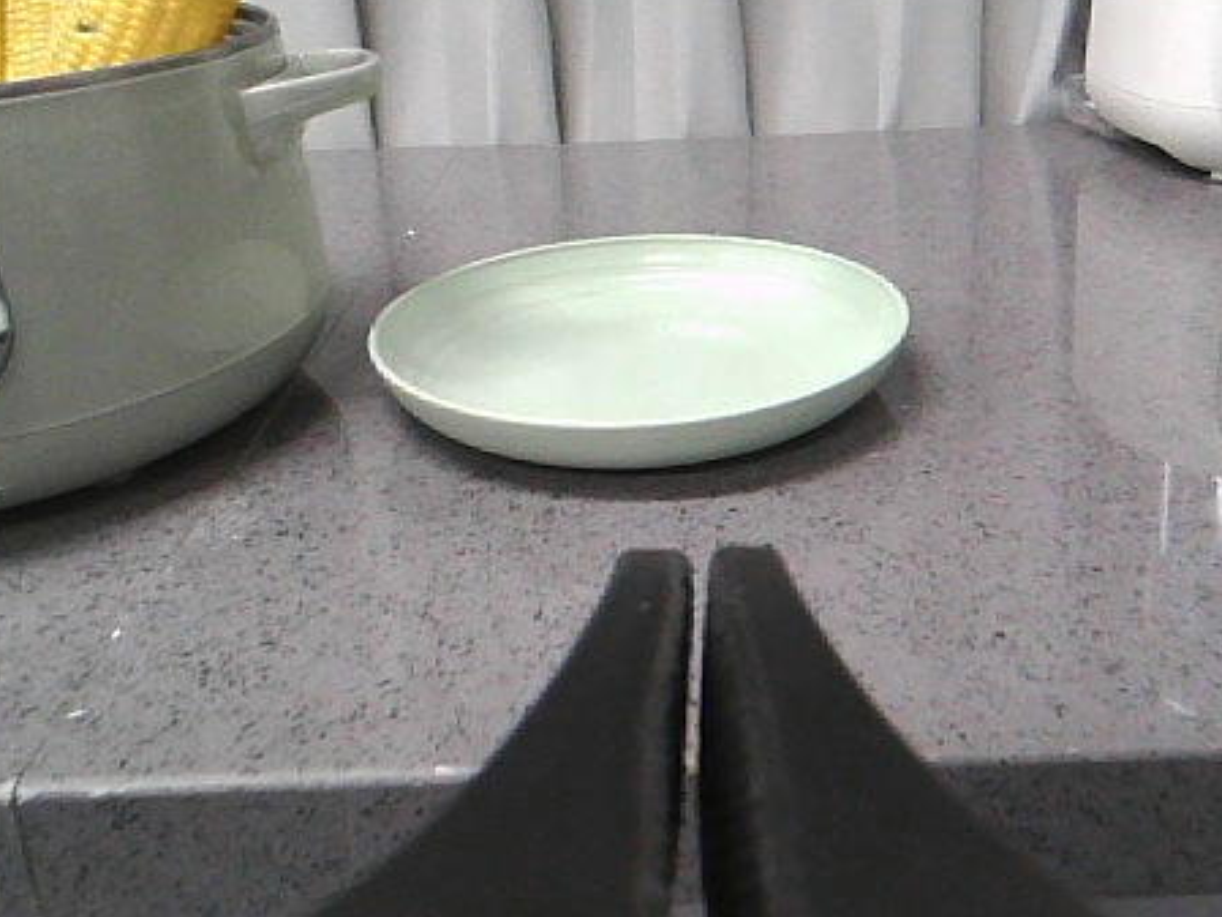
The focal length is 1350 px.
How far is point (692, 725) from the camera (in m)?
0.183
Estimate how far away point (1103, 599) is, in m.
0.363
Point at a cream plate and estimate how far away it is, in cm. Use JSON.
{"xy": [613, 352], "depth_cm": 51.7}
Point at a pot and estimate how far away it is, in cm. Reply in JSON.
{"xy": [83, 265], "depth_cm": 39.1}
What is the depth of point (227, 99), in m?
0.430
